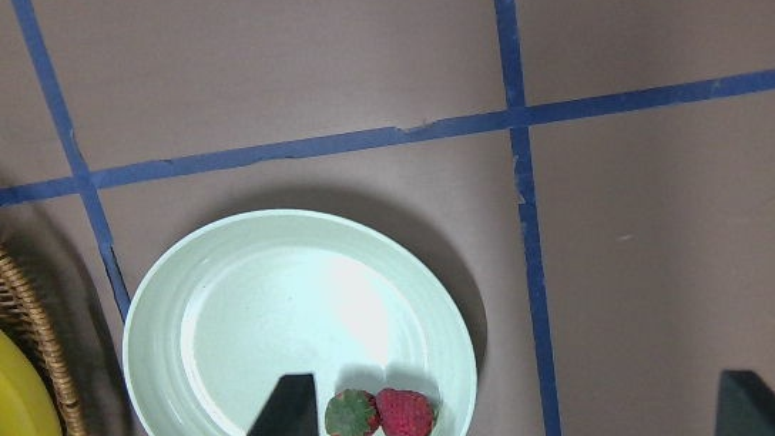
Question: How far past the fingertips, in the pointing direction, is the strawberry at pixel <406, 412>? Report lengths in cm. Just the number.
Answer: 19.2

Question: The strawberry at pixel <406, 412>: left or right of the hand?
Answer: left

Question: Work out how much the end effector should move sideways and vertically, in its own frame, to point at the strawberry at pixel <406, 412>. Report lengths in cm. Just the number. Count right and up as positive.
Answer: (-4.9, -10.5)

